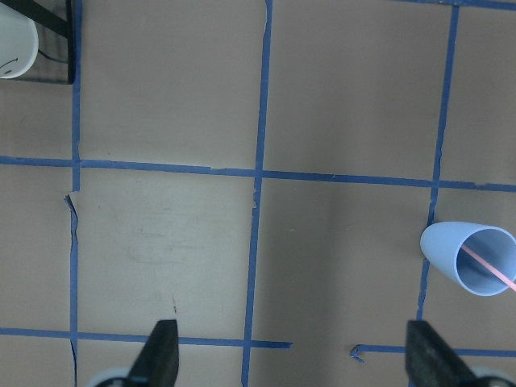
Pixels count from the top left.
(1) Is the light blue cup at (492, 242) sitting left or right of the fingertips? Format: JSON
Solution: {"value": "right"}
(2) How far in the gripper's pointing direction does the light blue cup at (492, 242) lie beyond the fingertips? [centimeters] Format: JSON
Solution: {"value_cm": 29.0}
